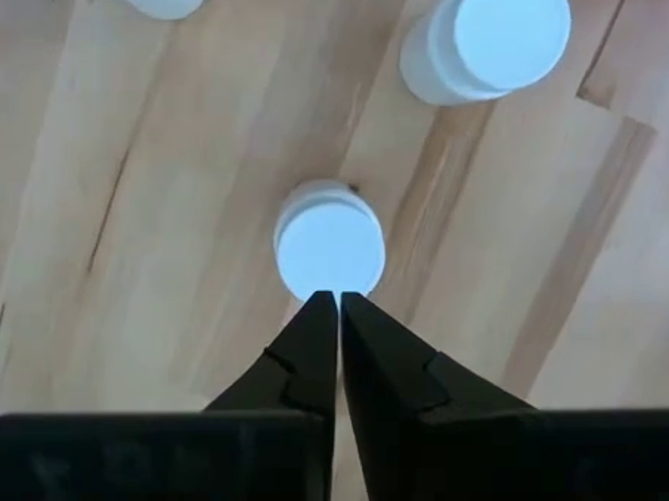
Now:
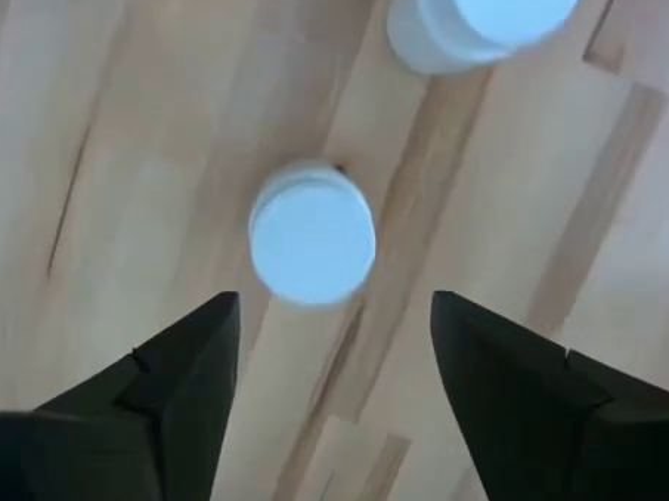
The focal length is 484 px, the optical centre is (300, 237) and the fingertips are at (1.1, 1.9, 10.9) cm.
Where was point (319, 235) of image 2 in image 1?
[336, 248]
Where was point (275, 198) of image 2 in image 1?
[299, 214]
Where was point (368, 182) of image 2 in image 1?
[380, 200]
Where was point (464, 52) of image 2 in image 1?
[465, 91]
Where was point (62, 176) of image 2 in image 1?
[105, 185]
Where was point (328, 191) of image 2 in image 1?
[343, 210]
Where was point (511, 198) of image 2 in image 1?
[511, 219]
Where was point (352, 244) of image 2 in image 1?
[365, 256]
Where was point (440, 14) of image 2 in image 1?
[445, 56]
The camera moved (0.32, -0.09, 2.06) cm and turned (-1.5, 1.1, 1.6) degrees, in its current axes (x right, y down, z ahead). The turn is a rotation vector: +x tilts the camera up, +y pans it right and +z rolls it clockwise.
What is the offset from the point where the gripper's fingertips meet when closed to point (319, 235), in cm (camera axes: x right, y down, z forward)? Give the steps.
Same point in image 1: (336, 248)
Lens distortion: small
Corrected for the turn = (336, 248) rotated by (1.5, -1.1, -1.6) degrees = (327, 234)
Shift in x = 327 - 319 = 8 px, too small to triangulate
Depth: about 13.4 cm
Right of the camera = (x - centre x) * depth / focal length = (319 - 300) * 13.4 / 484 = 0.5 cm
Down from the camera = (y - centre y) * depth / focal length = (235 - 237) * 13.4 / 484 = -0.1 cm
Offset = (right, down, depth) - fingertips = (0.5, -0.1, 13.4) - (1.1, 1.9, 10.9) = (-0.6, -2.0, 2.5) cm
Between the fingers? no
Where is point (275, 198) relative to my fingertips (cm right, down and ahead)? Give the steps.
Same point in image 1: (299, 214)
Lens distortion: small
Corrected for the turn = (299, 214) rotated by (1.5, -1.1, -1.6) degrees = (289, 201)
Shift in x = 289 - 275 = 14 px
Pixels from centre = 289 - 300 = -11 px
Depth = (focal length * move right - pixels from centre * move ahead) / shift = (484 * 0.32 - (-11) * 2.06) / 14 = (154.88 - (-22.66)) / 14 = 177.54 / 14 = 12.7 cm
Right of the camera = (x - centre x) * depth / focal length = (275 - 300) * 12.7 / 484 = -0.7 cm
Down from the camera = (y - centre y) * depth / focal length = (198 - 237) * 12.7 / 484 = -1.0 cm
Offset = (right, down, depth) - fingertips = (-0.7, -1.0, 12.7) - (1.1, 1.9, 10.9) = (-1.8, -2.9, 1.8) cm
Between the fingers? no
